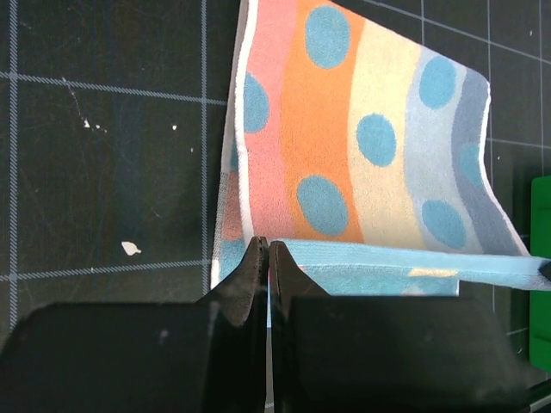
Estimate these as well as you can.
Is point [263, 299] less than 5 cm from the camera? No.
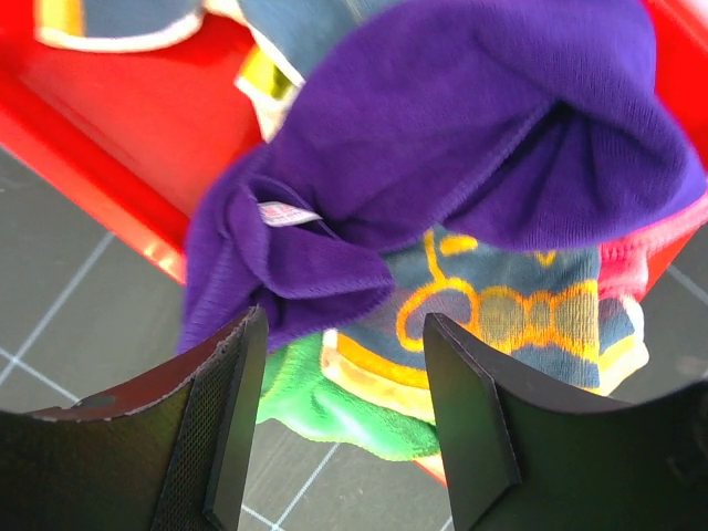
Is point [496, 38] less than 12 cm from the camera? No.
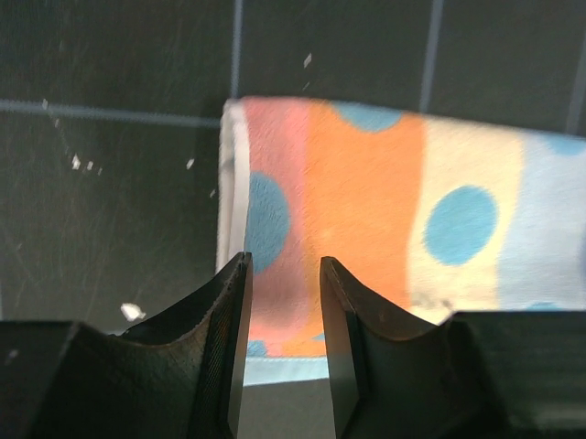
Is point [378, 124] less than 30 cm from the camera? Yes.
